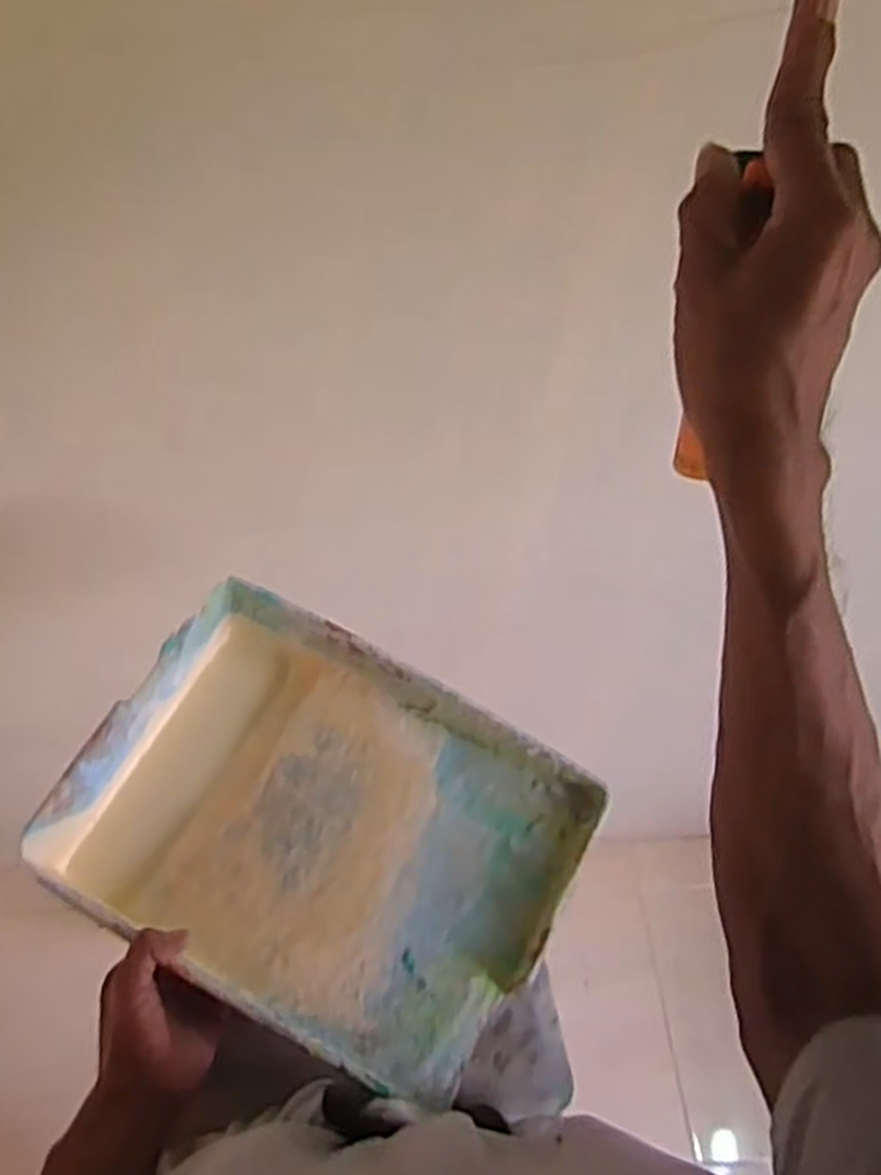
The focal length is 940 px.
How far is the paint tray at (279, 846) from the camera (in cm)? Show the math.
Edge pixels: (51, 787), (570, 1096)
Actual size ≈ 46.2 cm
Apparent size = √((570 − 51)² + (1096 − 787)²) = 604 px
Distance = focal length × actual size ÷ apparent size = 940 × 46.2 ÷ 604 = 71.9 cm
